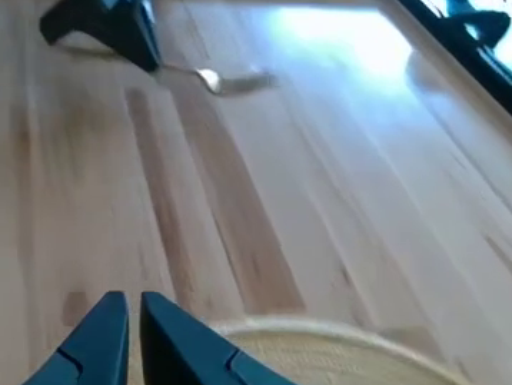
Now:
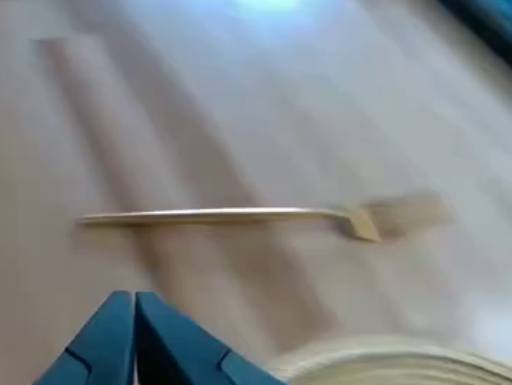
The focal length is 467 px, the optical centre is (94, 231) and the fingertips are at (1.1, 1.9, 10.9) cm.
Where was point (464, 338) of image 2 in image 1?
[414, 342]
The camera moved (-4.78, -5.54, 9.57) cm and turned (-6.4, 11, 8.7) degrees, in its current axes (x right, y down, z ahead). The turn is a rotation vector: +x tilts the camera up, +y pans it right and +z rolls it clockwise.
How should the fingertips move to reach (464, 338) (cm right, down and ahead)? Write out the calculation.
Match in image 1: (414, 342)
Lens distortion: small
Corrected for the turn = (414, 342) rotated by (6.4, -11, -8.7) degrees = (301, 242)
Shift in x = 301 - 464 = -163 px
Pixels from centre = 301 - 94 = 207 px
Depth = (focal length * move right - pixels from centre * move ahead) / shift = (467 * (-4.78) - 207 * 9.57) / (-163) = (-2232.26 - 1980.99) / (-163) = -4213.25 / (-163) = 25.8 cm
Right of the camera ~ 20.7 cm
Down from the camera ~ 6.0 cm
Offset = (right, down, depth) - fingertips = (20.7, 6.0, 25.8) - (1.1, 1.9, 10.9) = (19.6, 4.1, 14.9) cm
Is that point where the fingertips would close? no
